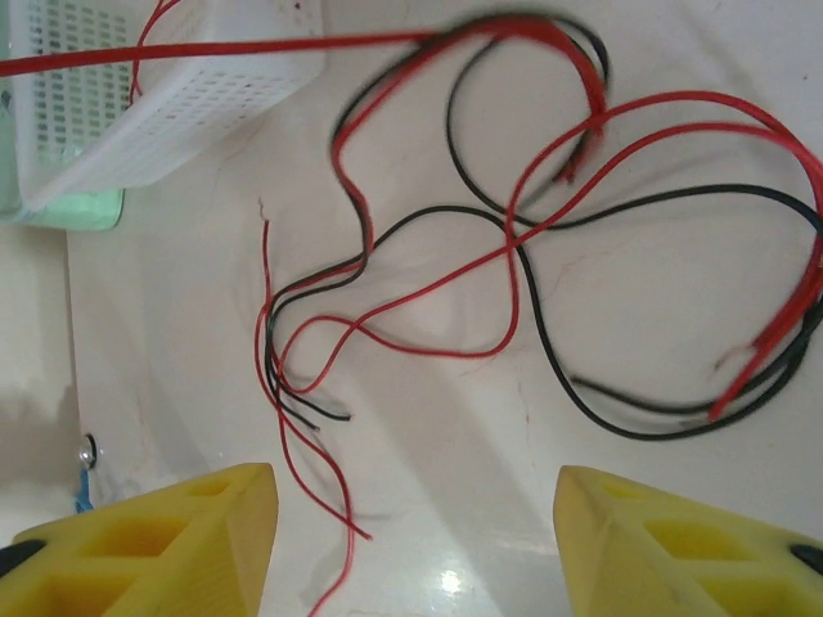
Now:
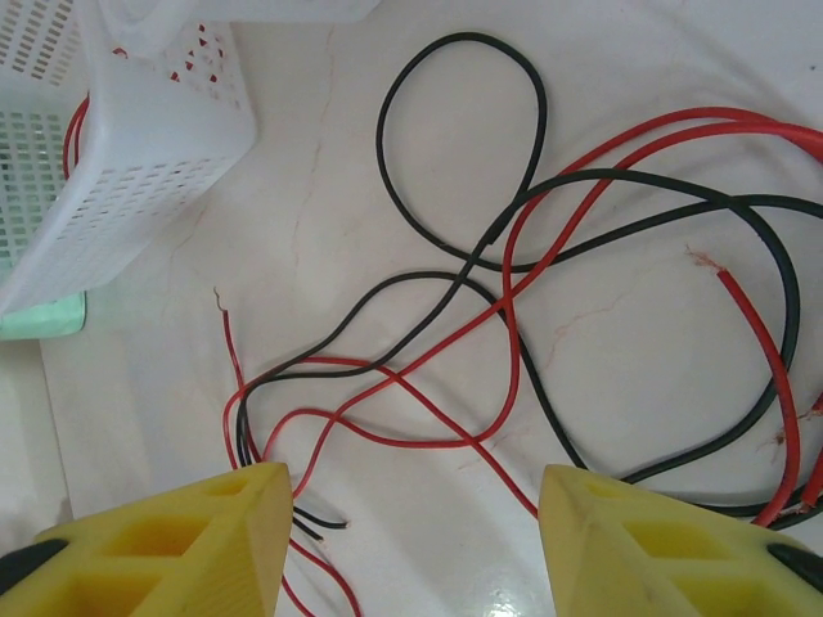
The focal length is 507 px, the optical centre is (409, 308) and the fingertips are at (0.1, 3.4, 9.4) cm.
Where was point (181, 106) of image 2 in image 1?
[272, 23]
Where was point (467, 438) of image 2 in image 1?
[470, 353]
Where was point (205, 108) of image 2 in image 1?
[289, 30]
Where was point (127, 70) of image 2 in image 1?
out of view
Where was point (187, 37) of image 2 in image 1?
out of view
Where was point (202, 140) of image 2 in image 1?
[281, 59]
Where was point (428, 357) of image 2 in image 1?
[447, 280]
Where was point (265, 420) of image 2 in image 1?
[288, 323]
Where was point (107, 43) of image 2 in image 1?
out of view
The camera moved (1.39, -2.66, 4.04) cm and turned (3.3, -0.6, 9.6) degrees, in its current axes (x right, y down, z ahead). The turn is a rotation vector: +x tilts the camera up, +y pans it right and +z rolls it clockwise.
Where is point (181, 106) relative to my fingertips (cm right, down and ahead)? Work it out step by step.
Match in image 1: (272, 23)
Lens distortion: small
Without the rotation = (272, 23) rotated by (-3.3, 0.6, -9.6) degrees = (240, 86)
Parallax in x = 240 − 181 = 59 px
Pixels from centre = 240 − 409 = -169 px
Depth = (focal length × move right − pixels from centre × move ahead) ÷ parallax = (507 × 1.39 − (-169) × 4.04) ÷ 59 = (704.73 − (-682.76)) ÷ 59 = 1387.49 ÷ 59 = 23.5 cm
Right of the camera = (x − centre x) × depth ÷ focal length = (181 − 409) × 23.5 ÷ 507 = -10.6 cm
Down from the camera = (y − centre y) × depth ÷ focal length = (106 − 308) × 23.5 ÷ 507 = -9.4 cm
Offset = (right, down, depth) − fingertips = (-10.6, -9.4, 23.5) − (0.1, 3.4, 9.4) = (-10.7, -12.8, 14.1) cm
Between the fingers? no
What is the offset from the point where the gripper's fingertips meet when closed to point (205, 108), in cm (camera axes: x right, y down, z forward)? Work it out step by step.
Match in image 1: (289, 30)
Lens distortion: small
Without the rotation = (289, 30) rotated by (-3.3, 0.6, -9.6) degrees = (257, 90)
Parallax in x = 257 − 205 = 52 px
Pixels from centre = 257 − 409 = -152 px
Depth = (focal length × move right − pixels from centre × move ahead) ÷ parallax = (507 × 1.39 − (-152) × 4.04) ÷ 52 = (704.73 − (-614.08)) ÷ 52 = 1318.81 ÷ 52 = 25.4 cm
Right of the camera = (x − centre x) × depth ÷ focal length = (205 − 409) × 25.4 ÷ 507 = -10.2 cm
Down from the camera = (y − centre y) × depth ÷ focal length = (108 − 308) × 25.4 ÷ 507 = -10.0 cm
Offset = (right, down, depth) − fingertips = (-10.2, -10.0, 25.4) − (0.1, 3.4, 9.4) = (-10.3, -13.4, 16.0) cm
Between the fingers? no
